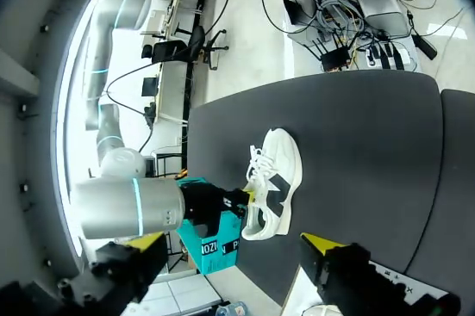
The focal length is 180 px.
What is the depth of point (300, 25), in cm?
74.4
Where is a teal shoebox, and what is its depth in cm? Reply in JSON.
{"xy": [213, 254], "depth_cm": 63.3}
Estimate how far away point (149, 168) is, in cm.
283.9
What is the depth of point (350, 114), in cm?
29.4
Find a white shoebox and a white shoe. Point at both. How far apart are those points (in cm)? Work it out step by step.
White shoebox: at (303, 297), depth: about 38.4 cm
White shoe: at (274, 172), depth: about 41.4 cm
Offset in the image plane: about 36.0 cm
Depth offset = 41.4 - 38.4 = 3.0 cm
Distance = sqrt(offset in the image plane^2 + depth offset^2) = sqrt(36.0^2 + 3.0^2) = 36.1 cm
